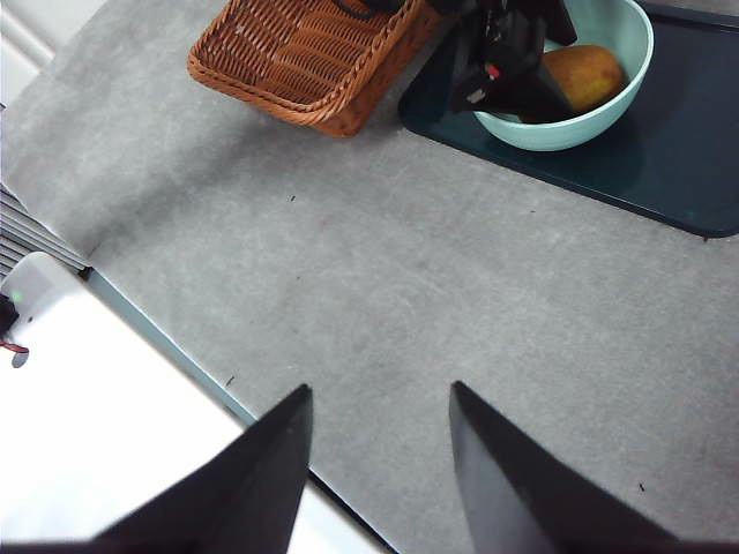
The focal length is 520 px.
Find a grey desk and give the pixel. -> (462, 300)
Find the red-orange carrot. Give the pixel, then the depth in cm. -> red-orange carrot not visible
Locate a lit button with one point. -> can't see any lit button
